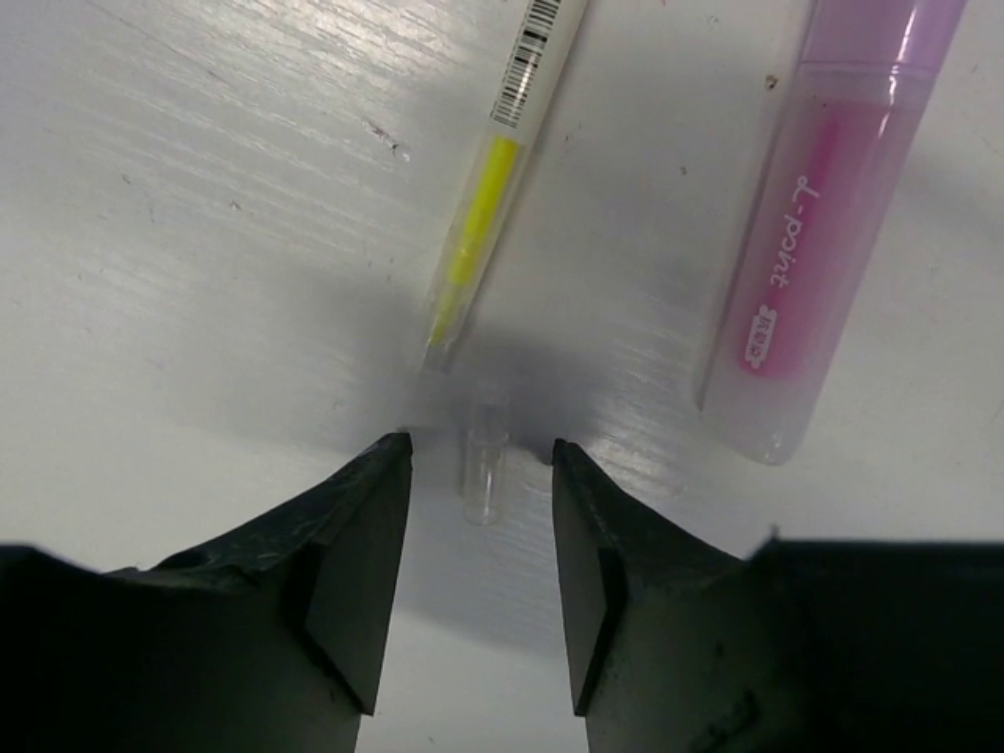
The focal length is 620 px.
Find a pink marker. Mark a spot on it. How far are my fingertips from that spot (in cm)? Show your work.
Where the fingertips would meet: pixel (476, 451), depth ≈ 14.9 cm
Pink marker: pixel (873, 55), depth ≈ 10.5 cm
Forward = object depth - fingertip depth = 10.5 - 14.9 = -4.4 cm
Right of the fingertips ≈ 7.0 cm
Down from the fingertips ≈ -7.3 cm
Straight-line distance = sqrt(forward^2 + right^2 + down^2) = sqrt((-4.4)^2 + 7.0^2 + (-7.3)^2) = 11.0 cm
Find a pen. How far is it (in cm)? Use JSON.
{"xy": [549, 27], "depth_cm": 11.4}
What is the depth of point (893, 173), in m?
0.12
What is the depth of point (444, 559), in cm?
16.5
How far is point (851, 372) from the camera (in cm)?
14.7
